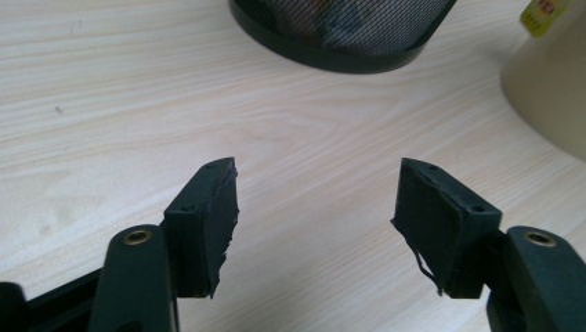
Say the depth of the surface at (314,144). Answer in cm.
About 18.7 cm
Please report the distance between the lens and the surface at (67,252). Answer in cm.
About 13.0 cm
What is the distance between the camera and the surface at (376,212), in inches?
About 6.6 in
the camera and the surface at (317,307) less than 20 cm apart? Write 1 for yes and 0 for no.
1
